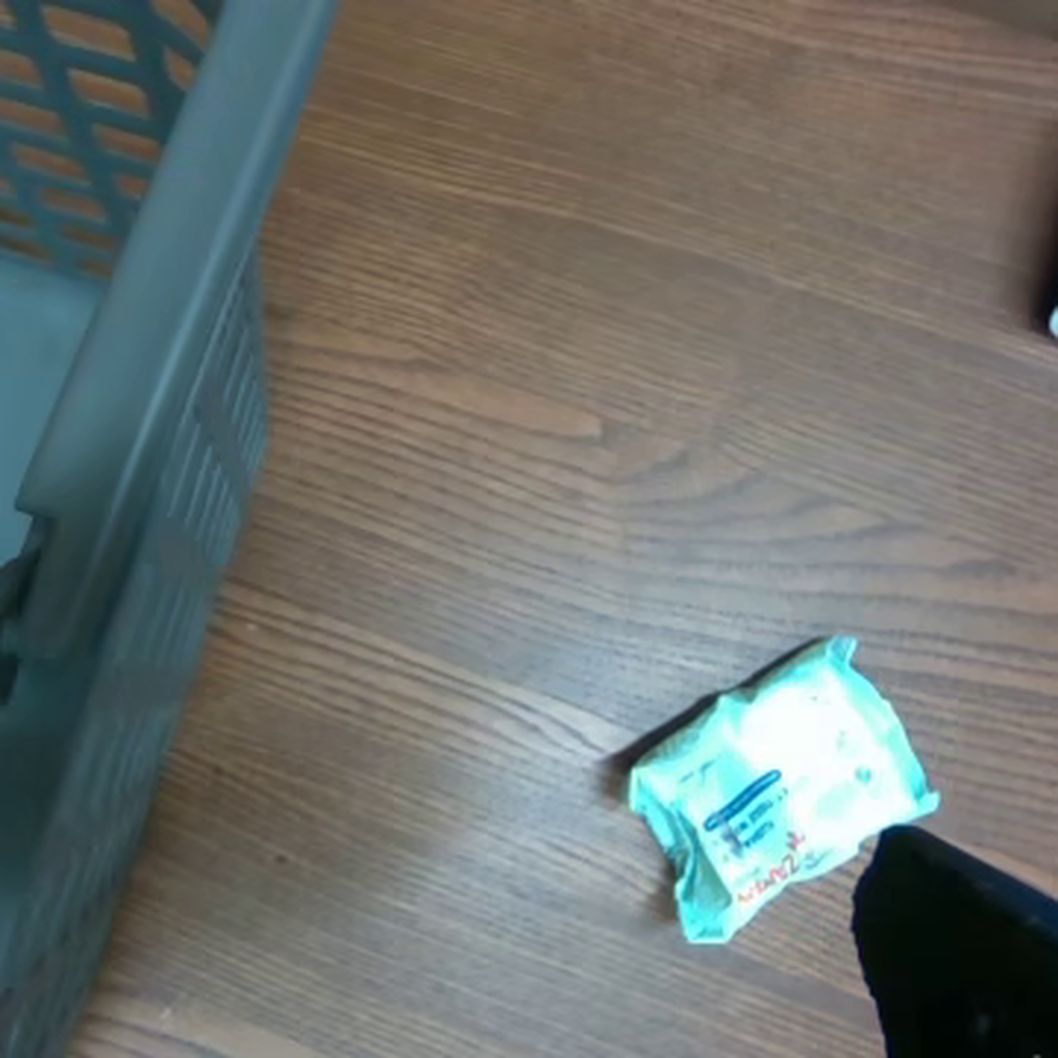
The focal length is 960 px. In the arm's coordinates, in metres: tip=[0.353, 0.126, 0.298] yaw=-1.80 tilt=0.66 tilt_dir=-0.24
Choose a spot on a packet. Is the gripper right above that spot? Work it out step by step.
Packet: at (783, 777)
Going straight down, the gripper lands at: (386, 761)
Offset right in the picture: about 0.154 m
Offset up in the picture: about -0.004 m
Picture right, in the arm's axes = (cos(yaw), sin(yaw)) = (cos(-1.80), sin(-1.80)) = (-0.227, -0.974)
Picture up, in the arm's axes = (-sin(yaw), cos(yaw)) = (0.974, -0.227)
Move = offset right * picture right + offset up * picture up = 0.154 * (-0.227, -0.974) + (-0.004) * (0.974, -0.227) = (-0.039, -0.149) m
Goal = tip + move = (0.353, 0.126) + (-0.039, -0.149) = (0.314, -0.023) m
Distance to move = sqrt((-0.039)^2 + (-0.149)^2) = 0.154 m
Lined up (within 0.02 m)? 0.154 >= 0.02, so no
